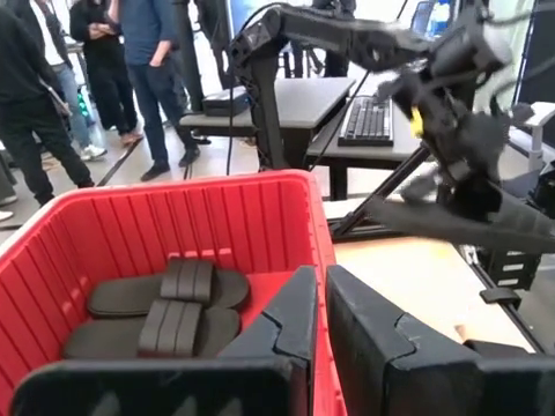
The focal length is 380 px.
Depth estimate for the spot at (434, 120), please.
Approximately 447 mm.
Between the spot at (542, 379) and the spot at (347, 209), which is further from where the shot was taken?
The spot at (347, 209) is the more distant one.
Find the bin and give the pixel. If something is missing from the image, reply "can't see it".
(177, 220)
